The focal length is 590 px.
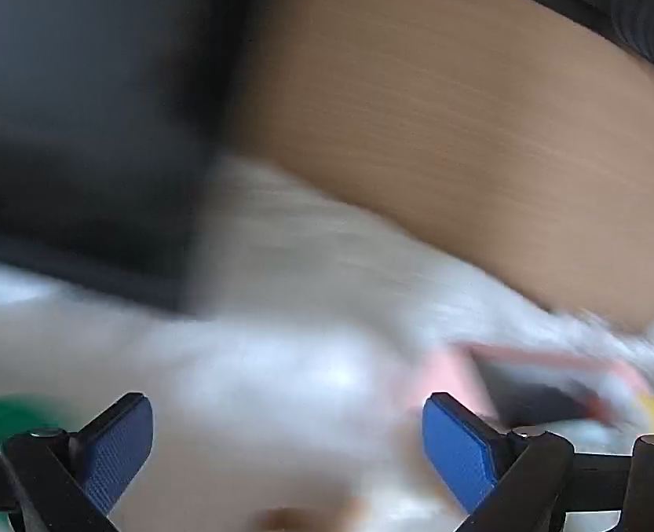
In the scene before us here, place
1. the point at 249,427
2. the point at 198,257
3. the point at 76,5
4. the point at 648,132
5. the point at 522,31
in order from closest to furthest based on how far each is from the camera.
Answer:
the point at 76,5 → the point at 198,257 → the point at 249,427 → the point at 522,31 → the point at 648,132

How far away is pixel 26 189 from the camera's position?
254 mm

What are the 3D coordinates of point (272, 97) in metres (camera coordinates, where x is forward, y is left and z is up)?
(0.384, 0.036, 0.114)

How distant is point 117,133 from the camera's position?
9.83 inches

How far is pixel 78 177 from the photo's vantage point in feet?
0.838

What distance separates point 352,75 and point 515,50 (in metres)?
0.120

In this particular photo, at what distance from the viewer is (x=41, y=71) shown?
23.1 centimetres

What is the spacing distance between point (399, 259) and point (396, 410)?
0.106m

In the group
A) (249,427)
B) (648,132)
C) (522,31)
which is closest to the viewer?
(249,427)

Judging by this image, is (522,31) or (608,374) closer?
(522,31)

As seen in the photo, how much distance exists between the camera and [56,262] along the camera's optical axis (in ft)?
0.893

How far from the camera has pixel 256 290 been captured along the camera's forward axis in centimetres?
36.2

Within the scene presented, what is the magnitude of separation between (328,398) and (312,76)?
0.210 metres

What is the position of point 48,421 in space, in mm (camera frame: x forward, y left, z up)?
(207, 109, -62)

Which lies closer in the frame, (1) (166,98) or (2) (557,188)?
(1) (166,98)

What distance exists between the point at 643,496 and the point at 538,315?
16.15 inches

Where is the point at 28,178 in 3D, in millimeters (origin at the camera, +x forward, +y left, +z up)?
(252, 141, 42)

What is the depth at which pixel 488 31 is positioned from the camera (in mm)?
375

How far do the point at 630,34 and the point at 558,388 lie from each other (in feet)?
0.824

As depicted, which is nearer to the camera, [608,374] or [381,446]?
[381,446]

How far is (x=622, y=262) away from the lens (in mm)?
490

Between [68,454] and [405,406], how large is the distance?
1.062ft

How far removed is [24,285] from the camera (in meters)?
0.288
